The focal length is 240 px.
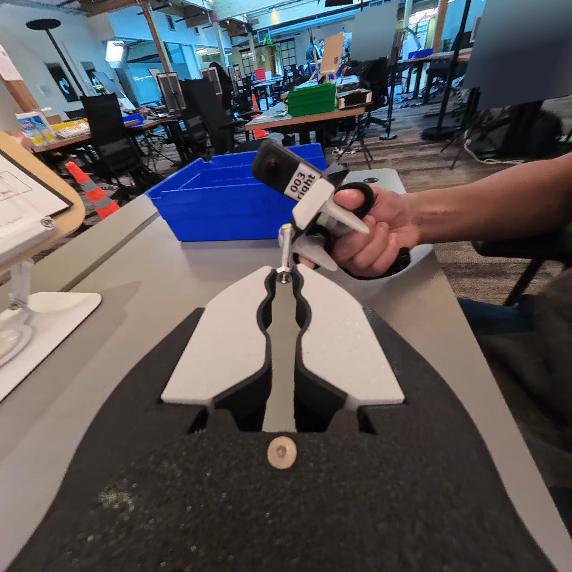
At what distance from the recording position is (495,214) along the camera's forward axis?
0.999 feet

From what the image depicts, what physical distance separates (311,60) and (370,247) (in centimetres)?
664.3

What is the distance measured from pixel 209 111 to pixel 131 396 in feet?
7.972

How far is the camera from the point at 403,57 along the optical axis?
4.648 meters

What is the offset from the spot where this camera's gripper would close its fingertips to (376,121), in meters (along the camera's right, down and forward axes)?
(1.400, -2.542, 3.571)

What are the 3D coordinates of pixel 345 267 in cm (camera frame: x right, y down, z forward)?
(6.7, -2.1, 27.3)

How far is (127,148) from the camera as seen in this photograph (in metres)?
2.619

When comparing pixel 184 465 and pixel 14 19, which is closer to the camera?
pixel 184 465

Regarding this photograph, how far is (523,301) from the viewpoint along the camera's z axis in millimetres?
378

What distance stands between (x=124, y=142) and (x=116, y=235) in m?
2.825

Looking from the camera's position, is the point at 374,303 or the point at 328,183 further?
the point at 374,303

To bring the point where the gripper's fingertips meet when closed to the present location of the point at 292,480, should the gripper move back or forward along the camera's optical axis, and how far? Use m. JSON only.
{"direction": "back", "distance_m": 0.098}

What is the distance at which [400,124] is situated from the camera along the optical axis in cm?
396.9

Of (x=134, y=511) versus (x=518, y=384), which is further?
(x=518, y=384)

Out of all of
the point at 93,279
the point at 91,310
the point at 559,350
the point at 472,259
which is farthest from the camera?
the point at 472,259

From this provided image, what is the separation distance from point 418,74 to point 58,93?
7.065 meters

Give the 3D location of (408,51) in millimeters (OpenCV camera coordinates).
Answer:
(2372, -4545, 4643)

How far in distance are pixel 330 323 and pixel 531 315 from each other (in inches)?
17.04

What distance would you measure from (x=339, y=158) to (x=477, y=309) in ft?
10.266

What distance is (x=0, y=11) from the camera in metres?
4.104

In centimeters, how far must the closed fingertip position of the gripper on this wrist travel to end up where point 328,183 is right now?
9.1

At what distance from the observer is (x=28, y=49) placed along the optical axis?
173.04 inches

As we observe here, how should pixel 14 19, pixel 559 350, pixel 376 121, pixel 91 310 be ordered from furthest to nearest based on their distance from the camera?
1. pixel 14 19
2. pixel 376 121
3. pixel 91 310
4. pixel 559 350

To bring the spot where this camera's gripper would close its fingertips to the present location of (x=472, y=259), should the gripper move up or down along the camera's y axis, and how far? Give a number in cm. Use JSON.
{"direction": "up", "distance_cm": 14.1}

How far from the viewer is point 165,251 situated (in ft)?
1.507

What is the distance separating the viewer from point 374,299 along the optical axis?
0.951 ft

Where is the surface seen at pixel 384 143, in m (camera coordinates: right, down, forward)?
(1.351, -1.957, 3.302)
